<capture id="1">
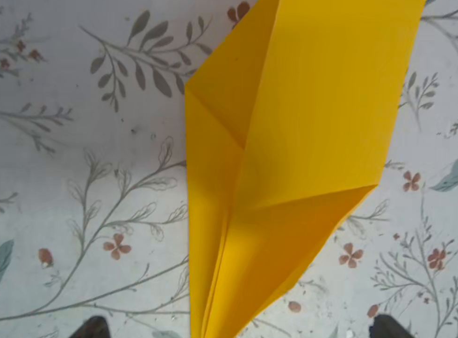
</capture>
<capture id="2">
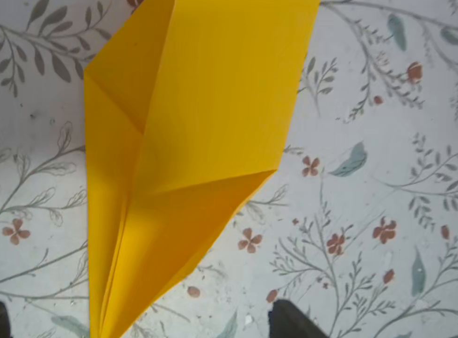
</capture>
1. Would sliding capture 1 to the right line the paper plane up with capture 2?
No.
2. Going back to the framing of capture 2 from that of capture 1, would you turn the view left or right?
Right.
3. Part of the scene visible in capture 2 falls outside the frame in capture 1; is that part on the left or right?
Right.
